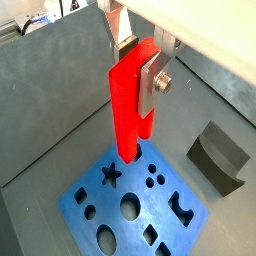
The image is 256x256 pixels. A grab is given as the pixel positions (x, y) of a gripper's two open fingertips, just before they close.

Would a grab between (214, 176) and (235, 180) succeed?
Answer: No

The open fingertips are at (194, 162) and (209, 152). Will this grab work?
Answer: Yes

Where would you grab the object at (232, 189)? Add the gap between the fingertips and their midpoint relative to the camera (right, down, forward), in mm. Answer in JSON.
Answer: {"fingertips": [[228, 170], [239, 200]], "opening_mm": 54, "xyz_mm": [254, 98, 363]}

